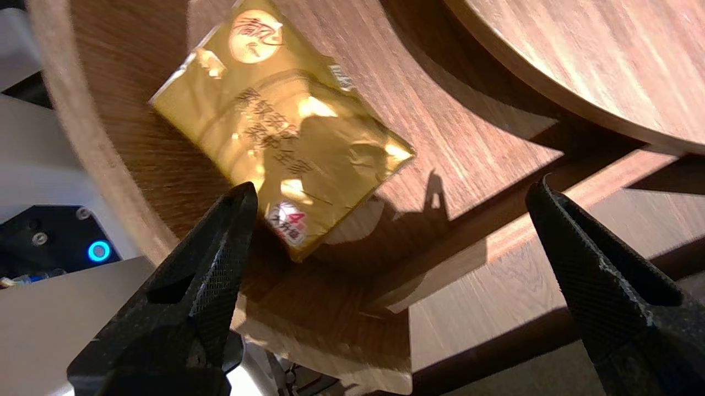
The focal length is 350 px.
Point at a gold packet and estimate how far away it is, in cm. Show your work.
Position in the image: (260, 99)
Edges: (204, 39), (356, 206)
Size in the image = √((356 − 204)² + (206 − 39)²) = 226 px
Physical size ≈ 12.9 cm
Depth = focal length × physical size ÷ size in the image = 350 × 12.9 ÷ 226 = 20.0 cm
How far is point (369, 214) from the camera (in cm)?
26.0
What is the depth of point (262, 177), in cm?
20.0
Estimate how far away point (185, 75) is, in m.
0.203
